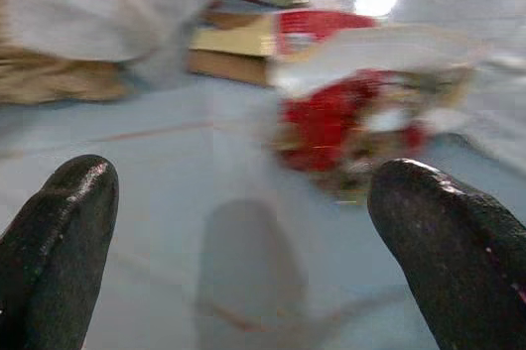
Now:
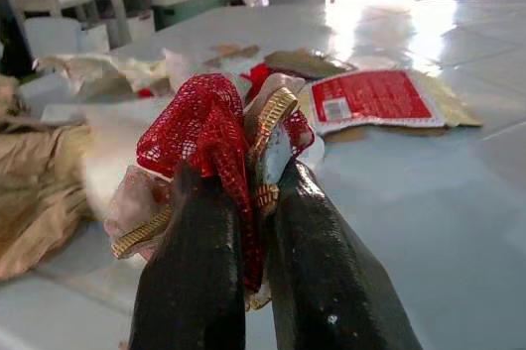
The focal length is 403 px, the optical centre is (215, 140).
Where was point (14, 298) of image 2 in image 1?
out of view
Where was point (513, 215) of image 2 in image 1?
hidden
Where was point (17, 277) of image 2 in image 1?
out of view
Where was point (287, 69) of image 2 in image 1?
out of view
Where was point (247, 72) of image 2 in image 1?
out of view
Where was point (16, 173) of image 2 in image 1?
out of view
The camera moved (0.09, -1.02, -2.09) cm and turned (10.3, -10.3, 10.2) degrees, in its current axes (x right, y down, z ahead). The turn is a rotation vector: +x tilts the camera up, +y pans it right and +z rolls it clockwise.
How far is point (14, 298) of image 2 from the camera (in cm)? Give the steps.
Same point in image 1: out of view, so can't triangulate
Depth ≈ 19.0 cm
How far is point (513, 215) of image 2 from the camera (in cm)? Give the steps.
Same point in image 1: hidden, so can't triangulate
Depth ≈ 19.5 cm
